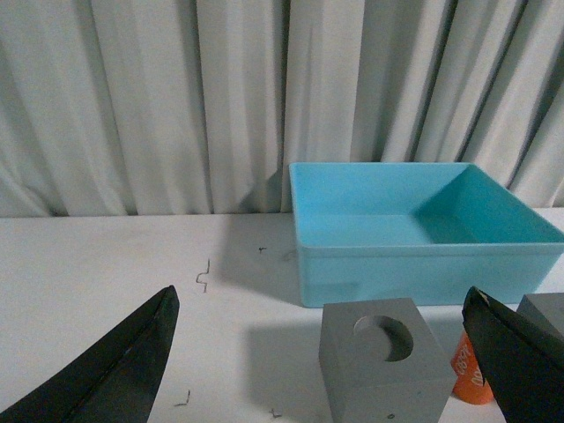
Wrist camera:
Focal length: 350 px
Tell me which way, left or right, the TCP should go for the round-recess cube at (383, 367).
right
How far is it, along the gripper's heading, from the fingertips to the round-recess cube at (383, 367)? A rough figure will do.
approximately 10 centimetres
